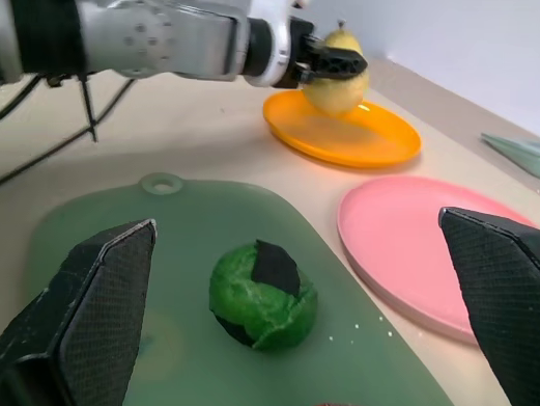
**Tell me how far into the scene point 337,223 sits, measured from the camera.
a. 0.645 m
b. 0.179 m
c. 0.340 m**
c

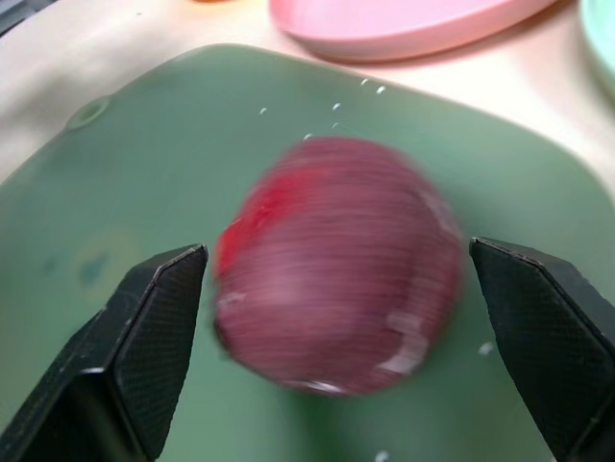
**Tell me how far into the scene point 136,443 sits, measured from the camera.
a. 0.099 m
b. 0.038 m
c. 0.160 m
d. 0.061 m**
d

